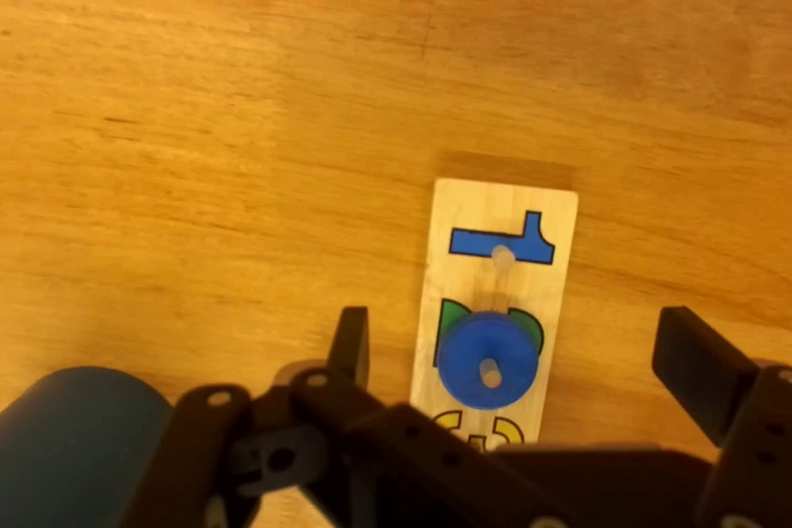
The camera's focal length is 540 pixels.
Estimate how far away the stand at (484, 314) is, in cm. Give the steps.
True size ~ 5.5 cm
Opposite edges: (420, 307), (557, 323)
Size in pixels = sqrt((557 - 420)**2 + (323 - 307)**2) = 138 px
Distance = focal length * true size / size in pixels = 540 * 5.5 / 138 = 21.5 cm
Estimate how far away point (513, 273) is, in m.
0.211
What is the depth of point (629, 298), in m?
0.218
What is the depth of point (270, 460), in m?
0.111
